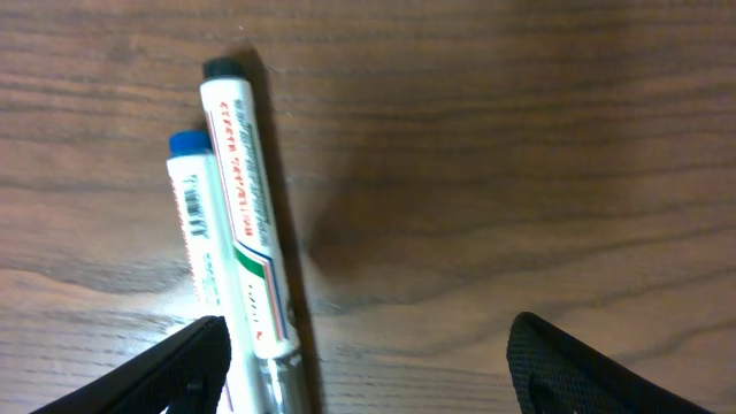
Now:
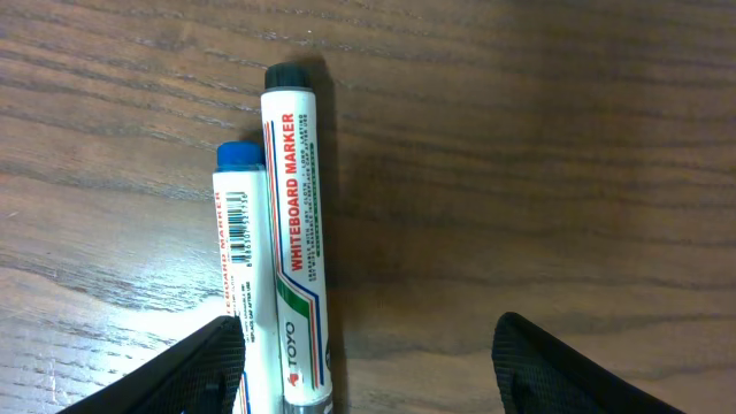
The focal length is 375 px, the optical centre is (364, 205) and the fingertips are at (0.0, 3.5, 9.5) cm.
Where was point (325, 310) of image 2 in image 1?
[282, 271]
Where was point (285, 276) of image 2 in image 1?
[240, 244]
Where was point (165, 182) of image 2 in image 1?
[132, 177]
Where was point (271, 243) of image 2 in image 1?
[224, 215]
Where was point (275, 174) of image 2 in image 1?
[218, 154]
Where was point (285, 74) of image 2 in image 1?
[217, 65]
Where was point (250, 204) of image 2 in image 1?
[201, 183]
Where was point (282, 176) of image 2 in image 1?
[225, 155]
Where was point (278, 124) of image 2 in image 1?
[217, 111]
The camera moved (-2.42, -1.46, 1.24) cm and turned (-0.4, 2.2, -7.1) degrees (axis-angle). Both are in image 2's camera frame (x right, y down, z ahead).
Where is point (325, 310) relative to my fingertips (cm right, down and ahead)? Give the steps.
Same point in image 1: (282, 271)
Lens distortion: small
Corrected for the turn = (282, 271) rotated by (0.4, -2.2, 7.1) degrees = (259, 257)
Disparity in x = 259 − 325 = -66 px
Pixels from centre = 259 − 364 = -105 px
Depth = (focal length × move right − pixels from centre × move ahead) ÷ disparity = (375 × (-2.42) − (-105) × 1.24) ÷ (-66) = (-907.5 − (-130.2)) ÷ (-66) = -777.3 ÷ (-66) = 11.8 cm
Right of the camera = (x − centre x) × depth ÷ focal length = (325 − 364) × 11.8 ÷ 375 = -1.2 cm
Down from the camera = (y − centre y) × depth ÷ focal length = (310 − 205) × 11.8 ÷ 375 = 3.3 cm
From the fingertips = (right, down, depth) − fingertips = (-1.2, 3.3, 11.8) − (0.0, 3.5, 9.5) = (-1.2, -0.2, 2.3) cm
Between the fingers? no
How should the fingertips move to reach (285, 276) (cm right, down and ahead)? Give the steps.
Same point in image 1: (240, 244)
Lens distortion: small
Corrected for the turn = (240, 244) rotated by (0.4, -2.2, 7.1) degrees = (220, 225)
Disparity in x = 220 − 285 = -65 px
Pixels from centre = 220 − 364 = -144 px
Depth = (focal length × move right − pixels from centre × move ahead) ÷ disparity = (375 × (-2.42) − (-144) × 1.24) ÷ (-65) = (-907.5 − (-178.56)) ÷ (-65) = -728.94 ÷ (-65) = 11.2 cm
Right of the camera = (x − centre x) × depth ÷ focal length = (285 − 364) × 11.2 ÷ 375 = -2.4 cm
Down from the camera = (y − centre y) × depth ÷ focal length = (276 − 205) × 11.2 ÷ 375 = 2.1 cm
From the fingertips = (right, down, depth) − fingertips = (-2.4, 2.1, 11.2) − (0.0, 3.5, 9.5) = (-2.4, -1.4, 1.7) cm
Between the fingers? no
